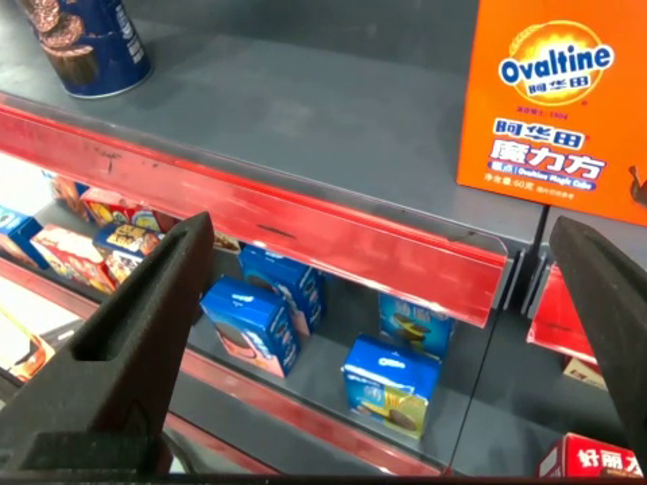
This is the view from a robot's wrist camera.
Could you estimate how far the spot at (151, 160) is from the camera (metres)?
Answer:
I'd estimate 0.288 m.
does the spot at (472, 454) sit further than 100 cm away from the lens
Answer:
no
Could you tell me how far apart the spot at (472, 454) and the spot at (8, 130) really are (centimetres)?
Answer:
They're about 56.6 cm apart.
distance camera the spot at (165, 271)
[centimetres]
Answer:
It's about 10.2 cm away.
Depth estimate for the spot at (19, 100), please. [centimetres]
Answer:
Looks like 34.6 cm.
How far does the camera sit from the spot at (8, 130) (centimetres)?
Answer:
Roughly 35.2 cm.
